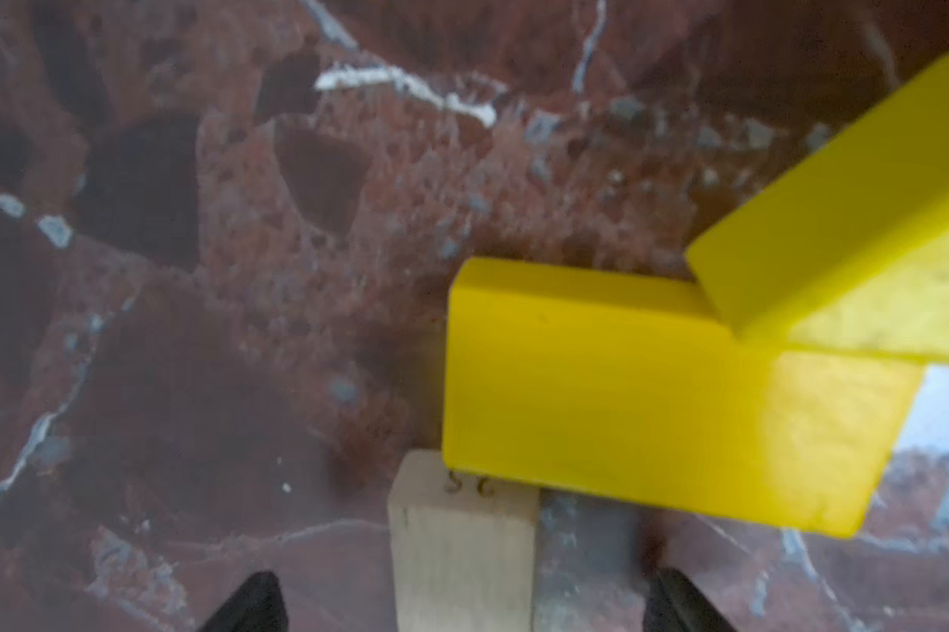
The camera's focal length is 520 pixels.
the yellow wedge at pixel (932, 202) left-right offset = right 4.0 cm
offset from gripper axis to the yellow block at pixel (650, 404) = right 2.5 cm and up 4.4 cm
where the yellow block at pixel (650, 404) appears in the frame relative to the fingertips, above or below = above
